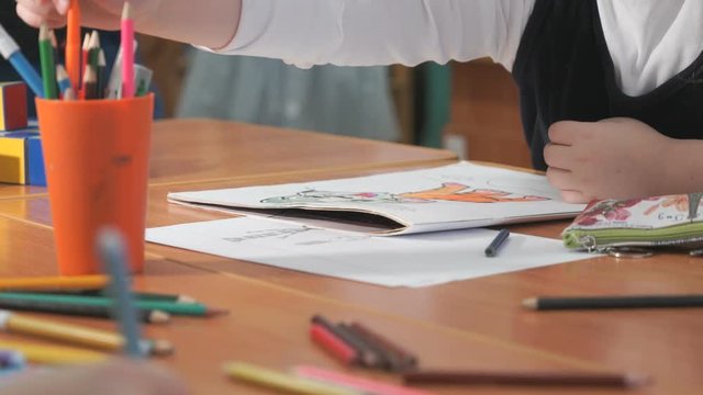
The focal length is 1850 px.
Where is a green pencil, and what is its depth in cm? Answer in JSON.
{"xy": [47, 64], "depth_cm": 131.4}
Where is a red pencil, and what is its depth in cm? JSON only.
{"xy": [333, 345], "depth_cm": 115.5}
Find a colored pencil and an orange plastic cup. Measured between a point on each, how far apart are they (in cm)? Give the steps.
Colored pencil: pixel (524, 377), depth ~ 109.5 cm
Orange plastic cup: pixel (96, 176), depth ~ 131.0 cm
Offset in the image plane ~ 30.9 cm
Depth offset = 131.0 - 109.5 = 21.5 cm
Distance = sqrt(offset in the image plane**2 + depth offset**2) = sqrt(30.9**2 + 21.5**2) = 37.6 cm
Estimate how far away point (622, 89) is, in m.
1.823
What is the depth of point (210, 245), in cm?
147.6
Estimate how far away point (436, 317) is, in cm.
124.9
